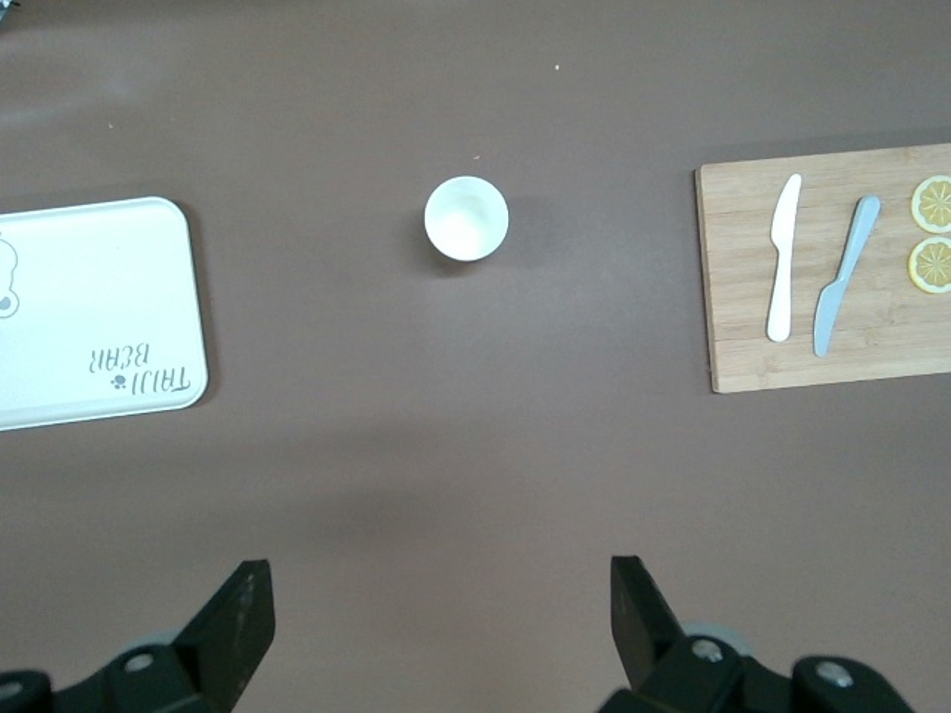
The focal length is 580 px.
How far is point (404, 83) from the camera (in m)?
0.60
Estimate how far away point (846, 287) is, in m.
0.60
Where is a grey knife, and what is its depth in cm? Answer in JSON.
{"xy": [867, 211], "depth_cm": 59.5}
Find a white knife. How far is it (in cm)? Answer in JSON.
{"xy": [783, 219], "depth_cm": 59.6}
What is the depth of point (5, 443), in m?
0.60
